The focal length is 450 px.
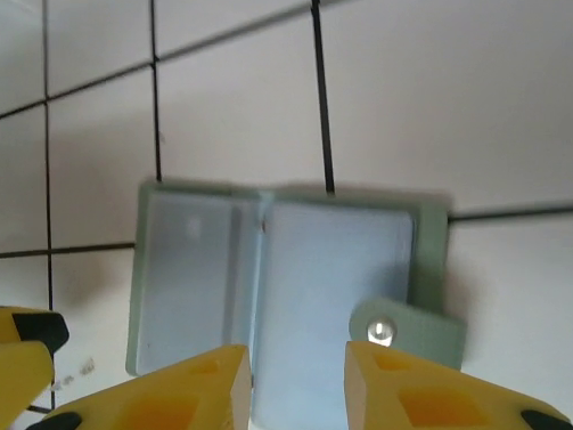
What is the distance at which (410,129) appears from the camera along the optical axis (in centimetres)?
17.5

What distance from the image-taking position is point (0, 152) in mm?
321

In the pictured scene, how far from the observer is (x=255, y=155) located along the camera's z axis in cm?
21.1

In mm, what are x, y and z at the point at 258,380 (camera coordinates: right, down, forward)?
(-12, 72, 197)

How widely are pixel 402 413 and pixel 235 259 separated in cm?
14.6

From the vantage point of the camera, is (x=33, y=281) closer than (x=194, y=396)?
No

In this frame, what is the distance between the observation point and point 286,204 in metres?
0.191

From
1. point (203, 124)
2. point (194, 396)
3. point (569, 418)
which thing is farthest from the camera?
point (203, 124)

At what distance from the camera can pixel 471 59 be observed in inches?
6.48

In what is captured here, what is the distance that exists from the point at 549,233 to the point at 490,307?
0.033m

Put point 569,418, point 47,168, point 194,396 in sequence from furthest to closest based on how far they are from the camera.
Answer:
point 47,168, point 569,418, point 194,396

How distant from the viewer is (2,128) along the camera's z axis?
0.320 meters

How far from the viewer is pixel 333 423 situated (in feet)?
0.588

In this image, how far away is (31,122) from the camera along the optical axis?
0.303 metres

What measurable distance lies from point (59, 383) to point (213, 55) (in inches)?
8.63

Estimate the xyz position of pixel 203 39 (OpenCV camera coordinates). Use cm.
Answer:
(-4.3, -9.1, 22.9)

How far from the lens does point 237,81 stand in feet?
0.714

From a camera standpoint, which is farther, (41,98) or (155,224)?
(41,98)

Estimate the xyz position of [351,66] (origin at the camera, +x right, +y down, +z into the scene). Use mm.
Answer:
(28, -63, 188)

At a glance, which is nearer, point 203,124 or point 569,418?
point 569,418

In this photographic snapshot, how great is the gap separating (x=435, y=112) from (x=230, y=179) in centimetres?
9.9

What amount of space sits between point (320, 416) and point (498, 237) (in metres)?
0.098

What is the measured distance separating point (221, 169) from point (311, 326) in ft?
0.290
